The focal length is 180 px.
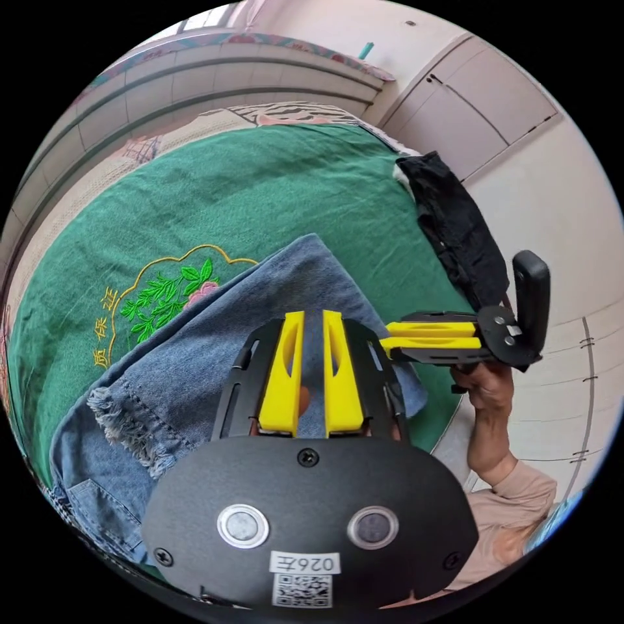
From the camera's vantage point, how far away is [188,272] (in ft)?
0.72

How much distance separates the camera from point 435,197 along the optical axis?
412 millimetres

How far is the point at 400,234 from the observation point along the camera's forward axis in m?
0.39

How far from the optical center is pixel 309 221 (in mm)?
297

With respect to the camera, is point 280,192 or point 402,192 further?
point 402,192

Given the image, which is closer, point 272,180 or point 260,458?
point 260,458

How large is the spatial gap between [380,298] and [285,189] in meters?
0.28

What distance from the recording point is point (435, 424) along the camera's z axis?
0.31 metres

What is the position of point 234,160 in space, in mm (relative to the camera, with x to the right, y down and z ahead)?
(-160, -316, 266)

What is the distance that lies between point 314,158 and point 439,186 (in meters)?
0.41

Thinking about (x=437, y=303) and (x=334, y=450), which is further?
(x=437, y=303)

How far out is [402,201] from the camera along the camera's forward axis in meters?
0.43

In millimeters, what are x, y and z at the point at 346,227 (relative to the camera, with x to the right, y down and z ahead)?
(62, -175, 325)

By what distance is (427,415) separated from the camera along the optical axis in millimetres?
304

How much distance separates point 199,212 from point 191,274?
11.6 centimetres

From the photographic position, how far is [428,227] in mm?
432

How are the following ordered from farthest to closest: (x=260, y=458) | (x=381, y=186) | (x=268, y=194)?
(x=381, y=186) > (x=268, y=194) > (x=260, y=458)

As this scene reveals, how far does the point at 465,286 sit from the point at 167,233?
722 millimetres

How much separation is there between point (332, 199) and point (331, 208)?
0.102ft

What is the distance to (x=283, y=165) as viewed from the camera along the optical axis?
310 mm

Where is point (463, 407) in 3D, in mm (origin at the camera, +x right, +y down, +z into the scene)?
(394, 237, 349)

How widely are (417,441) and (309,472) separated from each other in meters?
0.38

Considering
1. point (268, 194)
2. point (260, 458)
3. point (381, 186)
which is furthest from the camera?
point (381, 186)
